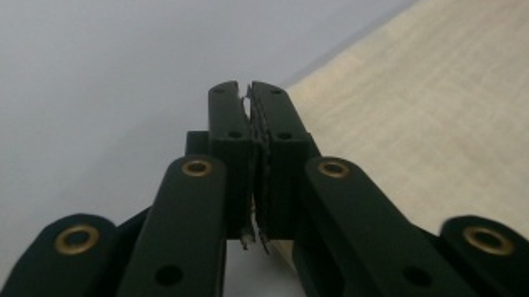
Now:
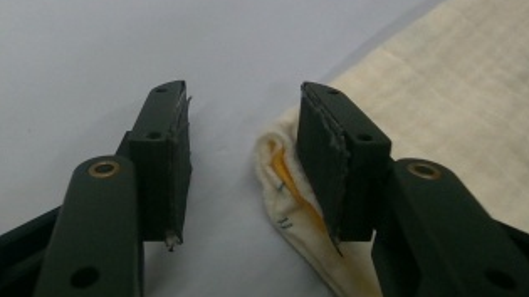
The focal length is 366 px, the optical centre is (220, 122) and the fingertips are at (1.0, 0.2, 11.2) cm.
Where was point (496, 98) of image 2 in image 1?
[448, 98]
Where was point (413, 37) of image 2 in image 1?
[375, 43]
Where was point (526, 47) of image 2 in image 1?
[481, 51]
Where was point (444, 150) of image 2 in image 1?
[395, 145]
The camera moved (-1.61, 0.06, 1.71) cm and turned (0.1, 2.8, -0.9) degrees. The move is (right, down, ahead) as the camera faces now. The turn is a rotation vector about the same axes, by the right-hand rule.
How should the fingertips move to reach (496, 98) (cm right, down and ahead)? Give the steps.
Same point in image 1: (448, 98)
Lens distortion: small
With the camera's turn undone = (448, 98) rotated by (-0.1, -2.8, 0.9) degrees = (424, 103)
Shift in x = 424 - 496 = -72 px
Pixels from centre = 424 - 220 = 204 px
Depth = (focal length × move right - pixels from centre × move ahead) / shift = (366 × (-1.61) - 204 × 1.71) / (-72) = (-589.26 - 348.84) / (-72) = -938.1 / (-72) = 13.0 cm
Right of the camera = (x - centre x) × depth / focal length = (496 - 220) × 13.0 / 366 = 9.8 cm
Down from the camera = (y - centre y) × depth / focal length = (98 - 122) × 13.0 / 366 = -0.9 cm
From the fingertips = (right, down, depth) - fingertips = (9.8, -0.9, 13.0) - (1.0, 0.2, 11.2) = (8.8, -1.1, 1.8) cm
Would the fingertips close on that exact spot? no
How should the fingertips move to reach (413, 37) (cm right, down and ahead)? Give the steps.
Same point in image 1: (375, 43)
Lens distortion: small
With the camera's turn undone = (375, 43) rotated by (-0.1, -2.8, 0.9) degrees = (355, 47)
Shift in x = 355 - 413 = -58 px
Pixels from centre = 355 - 220 = 135 px
Depth = (focal length × move right - pixels from centre × move ahead) / shift = (366 × (-1.61) - 135 × 1.71) / (-58) = (-589.26 - 230.85) / (-58) = -820.11 / (-58) = 14.1 cm
Right of the camera = (x - centre x) × depth / focal length = (413 - 220) × 14.1 / 366 = 7.4 cm
Down from the camera = (y - centre y) × depth / focal length = (37 - 122) × 14.1 / 366 = -3.3 cm
From the fingertips = (right, down, depth) - fingertips = (7.4, -3.3, 14.1) - (1.0, 0.2, 11.2) = (6.4, -3.5, 2.9) cm
Would the fingertips close on that exact spot? no
